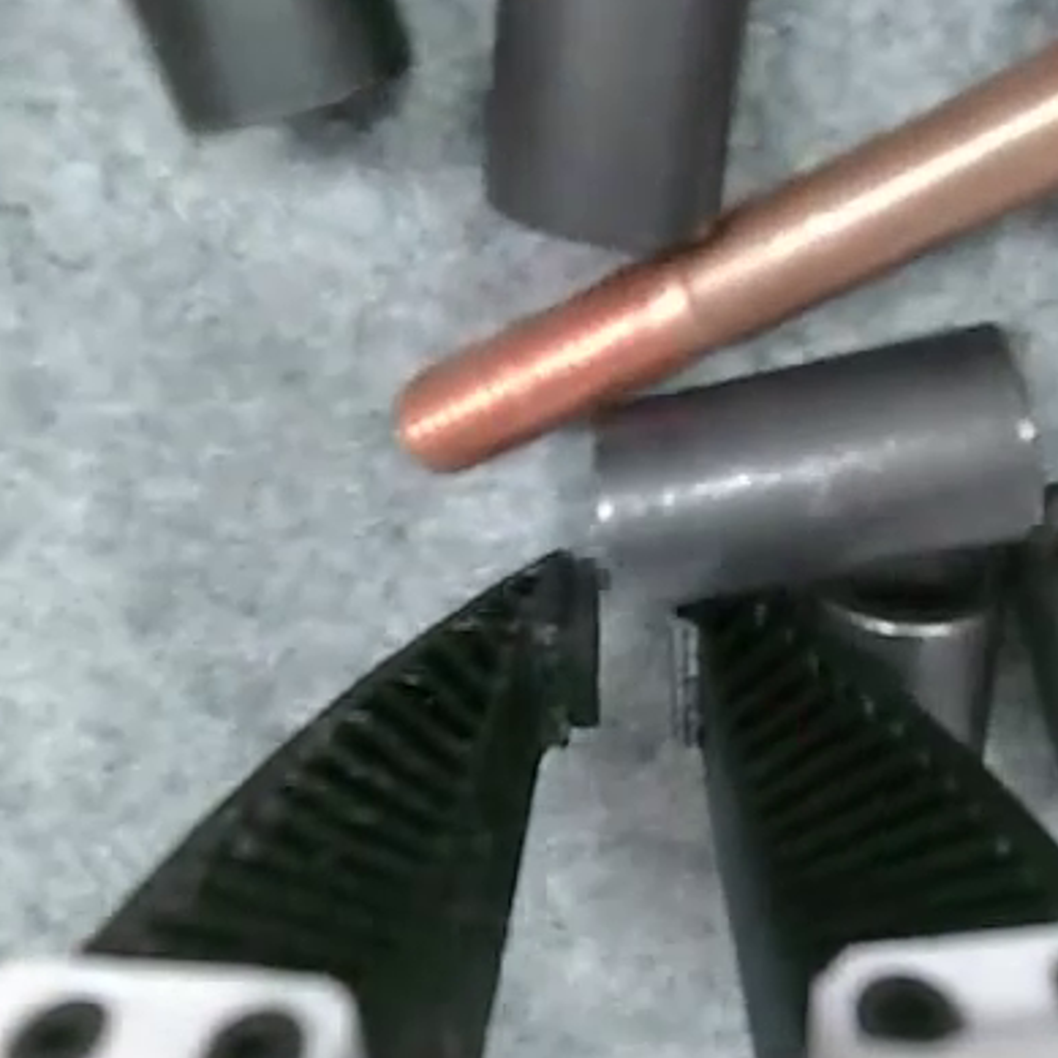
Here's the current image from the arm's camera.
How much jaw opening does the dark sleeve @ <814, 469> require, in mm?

17 millimetres

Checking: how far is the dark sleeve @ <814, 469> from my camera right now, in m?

Roughly 0.097 metres from the viewpoint.

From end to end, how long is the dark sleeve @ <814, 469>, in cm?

Roughly 3.5 centimetres.

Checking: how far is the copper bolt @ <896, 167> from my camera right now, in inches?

Maybe 3.5 inches.

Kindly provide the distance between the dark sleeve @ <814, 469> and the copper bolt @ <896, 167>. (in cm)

My estimate is 2.4 centimetres.

